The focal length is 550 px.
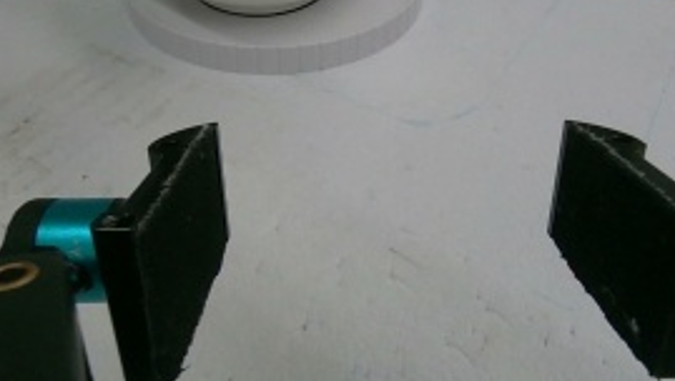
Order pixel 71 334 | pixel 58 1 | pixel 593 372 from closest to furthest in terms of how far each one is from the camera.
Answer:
pixel 71 334 → pixel 593 372 → pixel 58 1

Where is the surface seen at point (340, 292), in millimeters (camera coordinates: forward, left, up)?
(184, -1, -34)

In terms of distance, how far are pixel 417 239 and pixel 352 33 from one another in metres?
0.119

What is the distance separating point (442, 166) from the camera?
0.735 feet

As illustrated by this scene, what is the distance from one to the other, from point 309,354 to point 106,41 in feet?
0.667

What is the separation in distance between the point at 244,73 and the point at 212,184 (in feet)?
0.548

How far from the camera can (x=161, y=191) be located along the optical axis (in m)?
0.085

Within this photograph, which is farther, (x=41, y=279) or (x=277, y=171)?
(x=277, y=171)

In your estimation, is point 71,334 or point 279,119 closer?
point 71,334

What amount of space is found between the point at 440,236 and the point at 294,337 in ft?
0.214

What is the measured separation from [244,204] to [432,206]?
7.2cm

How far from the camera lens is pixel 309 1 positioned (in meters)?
0.284

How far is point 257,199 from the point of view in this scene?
21.1 centimetres

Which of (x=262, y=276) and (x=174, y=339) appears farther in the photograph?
(x=262, y=276)

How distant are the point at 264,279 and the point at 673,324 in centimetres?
13.2

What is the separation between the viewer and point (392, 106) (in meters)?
0.250

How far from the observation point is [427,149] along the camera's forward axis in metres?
0.232

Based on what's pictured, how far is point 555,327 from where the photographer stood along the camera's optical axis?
176mm

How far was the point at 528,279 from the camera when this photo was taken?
0.188m

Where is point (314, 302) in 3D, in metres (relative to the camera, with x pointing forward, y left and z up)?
(0.182, 0.007, -0.037)

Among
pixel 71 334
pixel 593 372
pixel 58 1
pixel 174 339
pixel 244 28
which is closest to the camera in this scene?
pixel 71 334

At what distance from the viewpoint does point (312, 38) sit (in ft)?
0.865

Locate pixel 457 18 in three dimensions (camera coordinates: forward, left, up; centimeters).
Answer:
(30.2, -6.7, 9.6)
